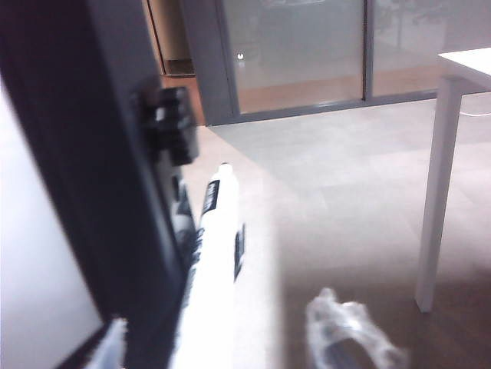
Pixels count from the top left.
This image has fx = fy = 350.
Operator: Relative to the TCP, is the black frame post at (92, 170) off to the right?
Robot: nope
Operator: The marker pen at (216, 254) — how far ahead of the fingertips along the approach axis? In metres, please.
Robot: 0.030 metres
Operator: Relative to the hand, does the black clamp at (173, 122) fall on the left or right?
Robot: left
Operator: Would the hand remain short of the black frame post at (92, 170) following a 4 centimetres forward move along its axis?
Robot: nope
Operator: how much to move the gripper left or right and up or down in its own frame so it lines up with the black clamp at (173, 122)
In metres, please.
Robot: left: 0.013 metres; up: 0.046 metres
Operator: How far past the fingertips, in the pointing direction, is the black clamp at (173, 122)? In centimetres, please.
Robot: 2.7 centimetres
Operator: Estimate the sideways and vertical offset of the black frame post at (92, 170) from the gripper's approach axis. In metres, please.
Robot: left: 0.033 metres; up: 0.037 metres
